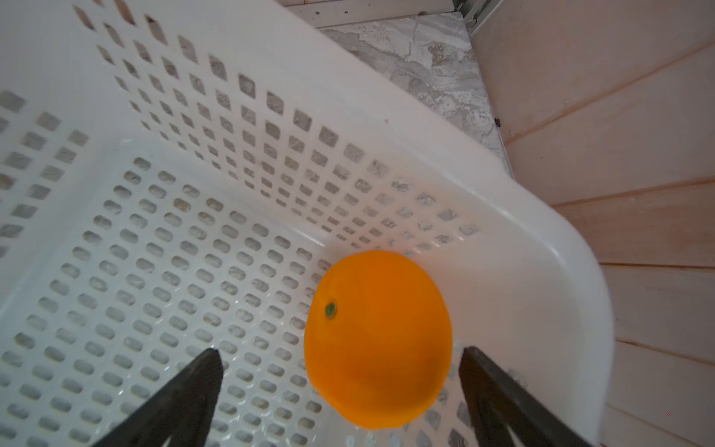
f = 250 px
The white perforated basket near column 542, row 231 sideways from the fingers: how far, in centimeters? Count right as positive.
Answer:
7.1
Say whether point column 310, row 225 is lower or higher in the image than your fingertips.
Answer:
higher
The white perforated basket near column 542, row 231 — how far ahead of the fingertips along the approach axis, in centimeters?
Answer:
1.7
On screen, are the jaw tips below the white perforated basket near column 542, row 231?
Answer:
yes
